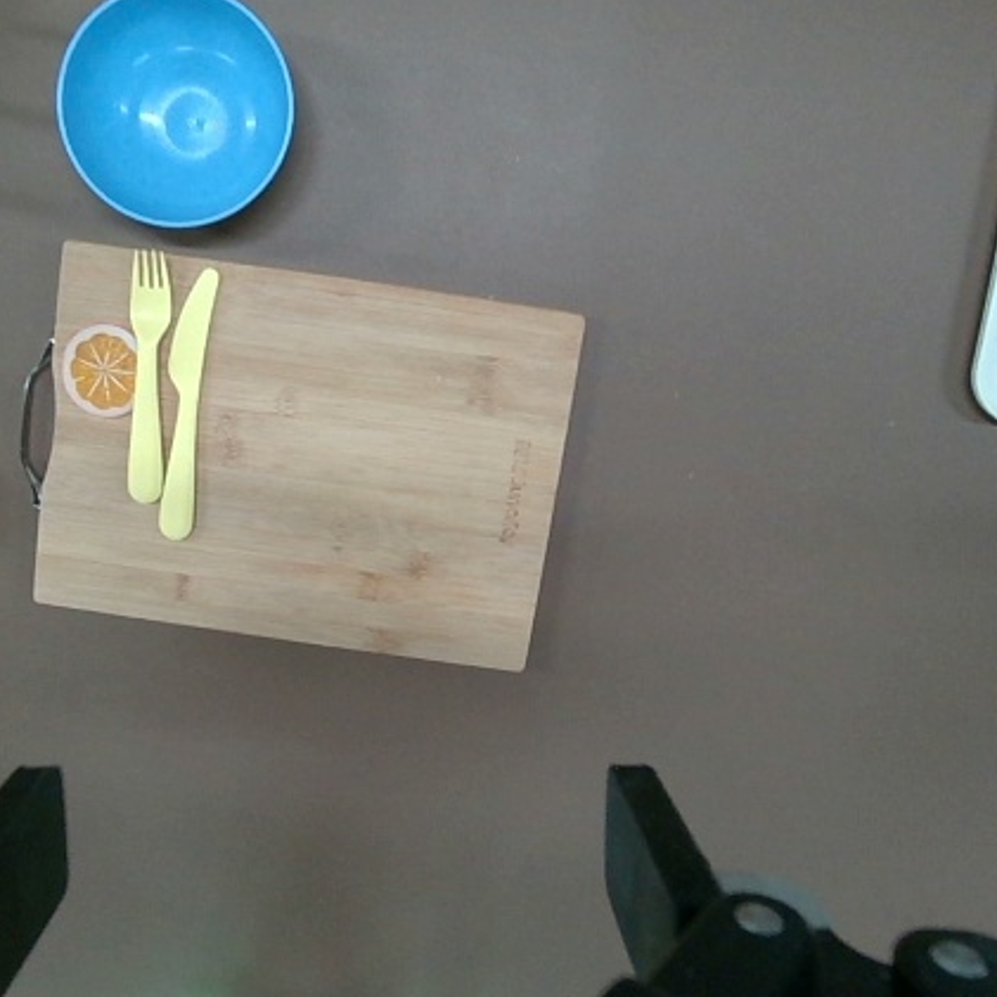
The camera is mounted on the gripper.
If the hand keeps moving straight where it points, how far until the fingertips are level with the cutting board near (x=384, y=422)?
approx. 42.0 centimeters
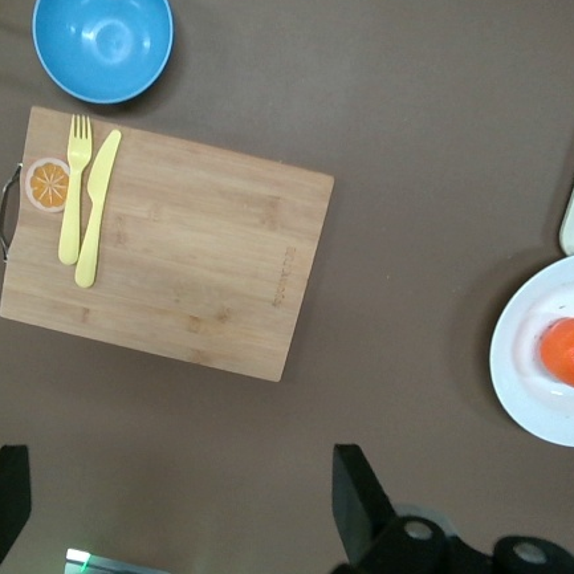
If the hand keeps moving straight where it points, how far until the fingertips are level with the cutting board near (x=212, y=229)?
approx. 39.4 centimeters
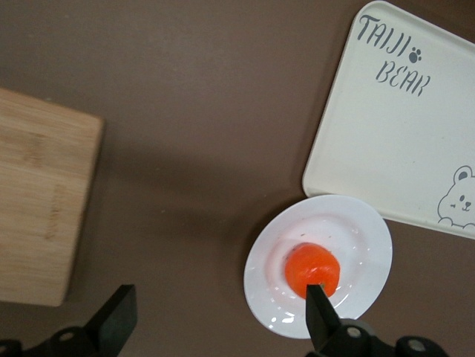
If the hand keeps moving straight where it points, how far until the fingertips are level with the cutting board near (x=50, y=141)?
approx. 14.7 centimeters
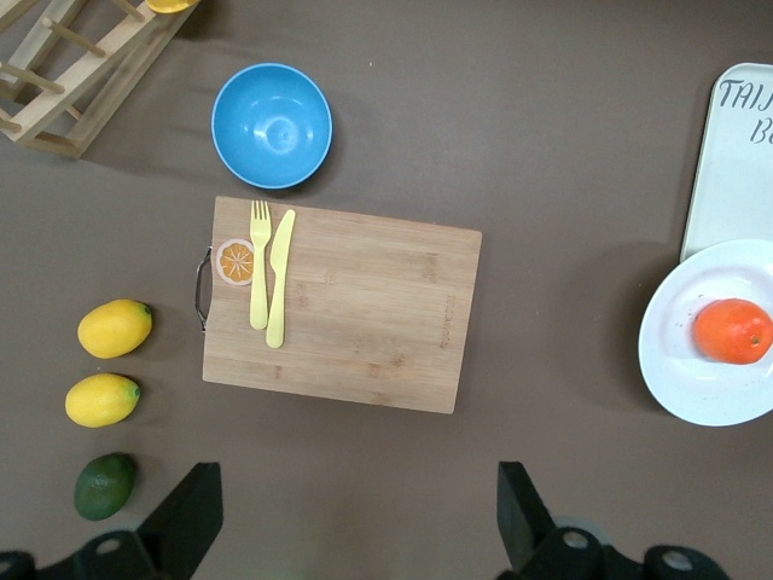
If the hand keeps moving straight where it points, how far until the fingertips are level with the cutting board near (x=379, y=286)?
approx. 41.9 centimeters
